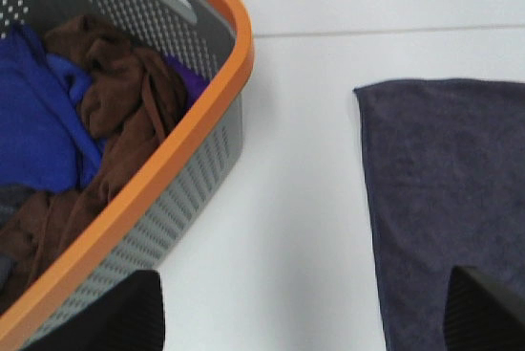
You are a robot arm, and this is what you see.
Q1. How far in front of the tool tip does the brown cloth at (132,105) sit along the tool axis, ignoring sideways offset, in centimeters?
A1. Something like 29.2 centimeters.

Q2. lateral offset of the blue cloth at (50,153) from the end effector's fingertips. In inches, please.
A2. It's 7.9 inches to the left.

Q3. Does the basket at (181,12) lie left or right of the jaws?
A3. Left, I think.

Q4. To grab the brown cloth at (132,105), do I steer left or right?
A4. The answer is left.

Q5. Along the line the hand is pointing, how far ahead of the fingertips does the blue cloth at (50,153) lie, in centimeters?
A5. 26.8 centimeters from the fingertips.

